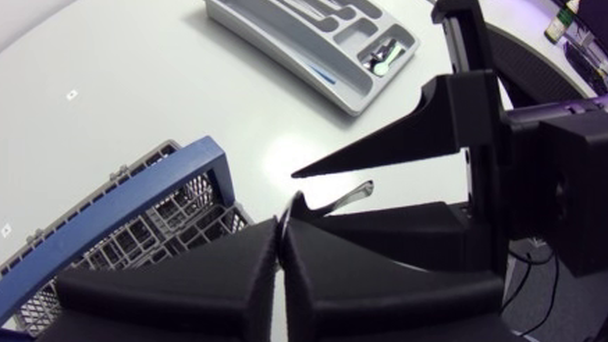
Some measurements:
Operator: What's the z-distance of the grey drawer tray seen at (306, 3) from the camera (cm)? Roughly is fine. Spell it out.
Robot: sixty centimetres
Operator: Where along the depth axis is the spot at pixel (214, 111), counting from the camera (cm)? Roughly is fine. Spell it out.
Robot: forty-three centimetres
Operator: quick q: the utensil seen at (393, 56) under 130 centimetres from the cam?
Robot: yes
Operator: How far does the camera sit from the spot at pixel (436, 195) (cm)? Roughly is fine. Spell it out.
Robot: forty-five centimetres
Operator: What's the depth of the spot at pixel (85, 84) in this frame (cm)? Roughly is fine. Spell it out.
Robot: forty centimetres
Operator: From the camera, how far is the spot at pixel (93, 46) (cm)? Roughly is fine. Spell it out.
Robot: forty-three centimetres
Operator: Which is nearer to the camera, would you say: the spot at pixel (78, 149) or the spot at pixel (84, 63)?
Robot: the spot at pixel (78, 149)
